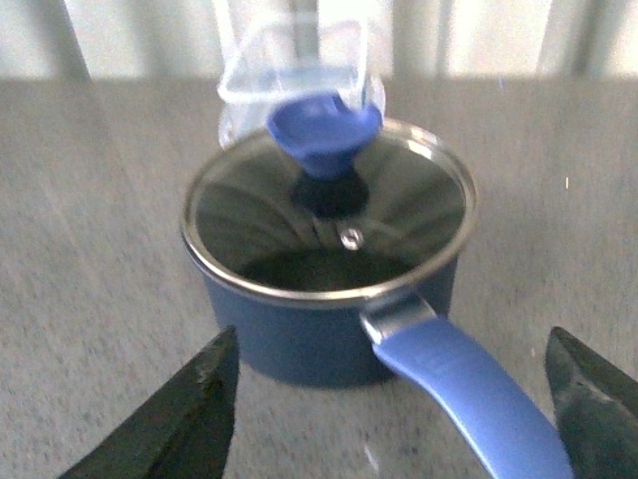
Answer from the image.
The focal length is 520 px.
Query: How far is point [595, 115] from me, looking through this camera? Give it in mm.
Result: 548 mm
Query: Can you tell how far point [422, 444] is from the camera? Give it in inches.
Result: 11.1 in
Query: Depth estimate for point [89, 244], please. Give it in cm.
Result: 43.5 cm
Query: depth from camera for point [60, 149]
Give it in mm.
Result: 563 mm
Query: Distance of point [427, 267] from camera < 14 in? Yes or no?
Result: Yes
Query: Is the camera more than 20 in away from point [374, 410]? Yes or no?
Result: No
